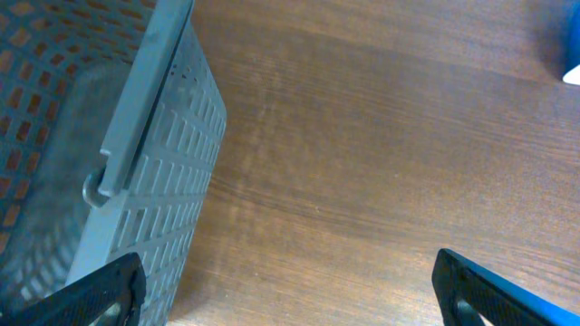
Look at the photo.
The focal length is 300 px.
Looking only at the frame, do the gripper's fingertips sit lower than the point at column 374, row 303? No.
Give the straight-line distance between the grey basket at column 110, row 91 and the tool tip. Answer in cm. 44 cm.
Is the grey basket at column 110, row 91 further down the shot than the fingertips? No.
